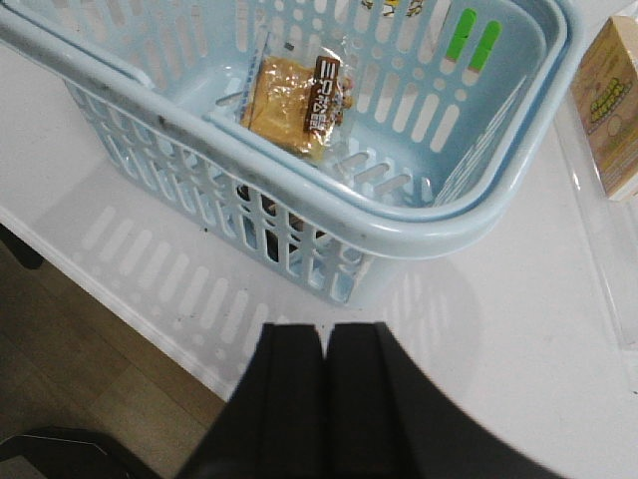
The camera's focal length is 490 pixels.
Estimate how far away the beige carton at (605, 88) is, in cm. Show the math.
Real size ~ 15.7 cm
Opposite edges: (605, 26), (605, 189)
Size in pixels = 189 - 26 = 163 px
Distance from the camera = focal length * real size / size in pixels = 490 * 15.7 / 163 = 47.2 cm
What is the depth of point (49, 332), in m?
1.166
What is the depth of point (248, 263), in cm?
39.8
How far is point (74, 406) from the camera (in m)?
1.089
